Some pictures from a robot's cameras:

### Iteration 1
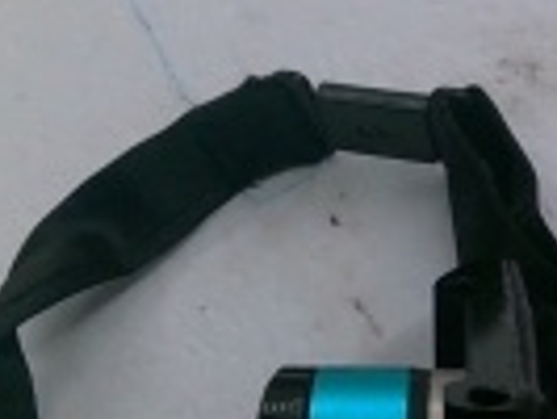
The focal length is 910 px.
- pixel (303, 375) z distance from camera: 8.5 centimetres

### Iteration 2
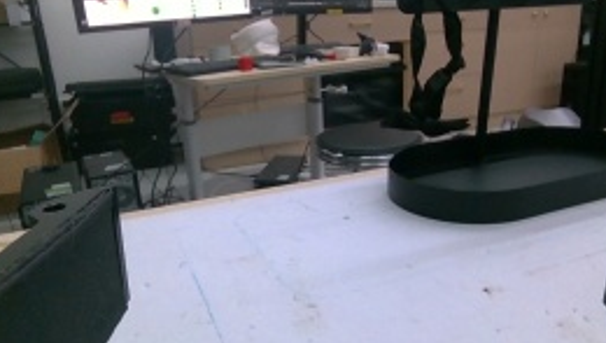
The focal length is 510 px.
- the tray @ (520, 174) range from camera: 54.3 centimetres
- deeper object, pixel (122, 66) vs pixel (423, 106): pixel (122, 66)
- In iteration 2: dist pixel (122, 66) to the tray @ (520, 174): 278.3 centimetres
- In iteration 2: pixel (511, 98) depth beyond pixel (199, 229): 292.7 centimetres
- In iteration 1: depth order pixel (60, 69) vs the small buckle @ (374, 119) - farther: pixel (60, 69)
